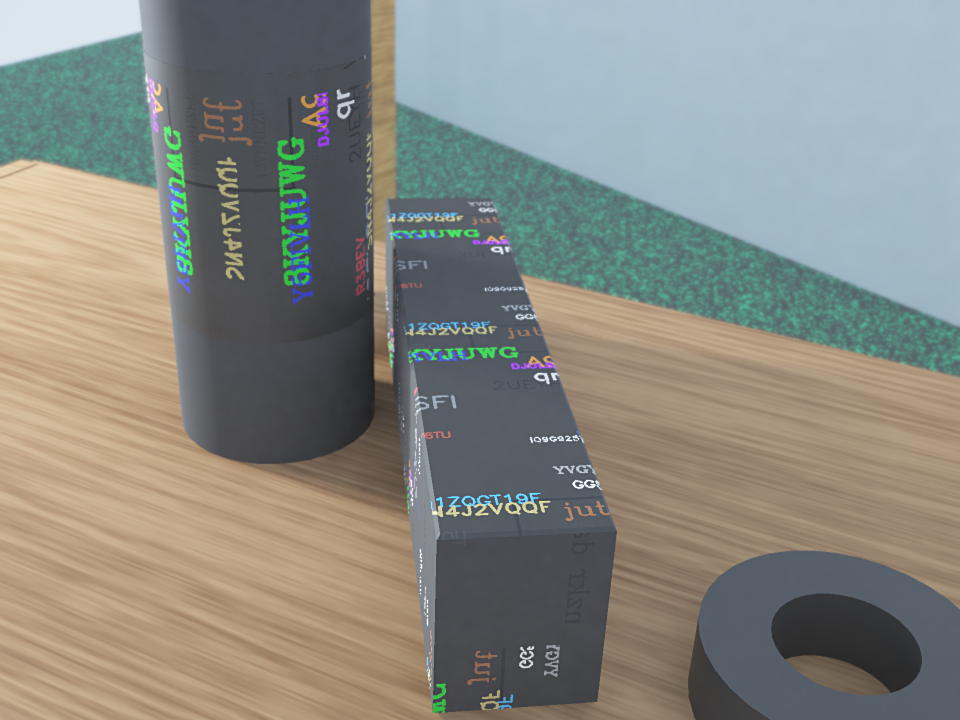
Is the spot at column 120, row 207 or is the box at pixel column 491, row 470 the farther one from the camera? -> The spot at column 120, row 207.
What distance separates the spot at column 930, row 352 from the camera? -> 125.4 inches.
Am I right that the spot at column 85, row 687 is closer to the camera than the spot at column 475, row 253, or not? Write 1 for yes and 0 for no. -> 1
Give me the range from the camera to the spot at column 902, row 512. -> 12.9 inches.
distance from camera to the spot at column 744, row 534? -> 12.4 inches.
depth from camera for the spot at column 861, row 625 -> 10.5 inches.
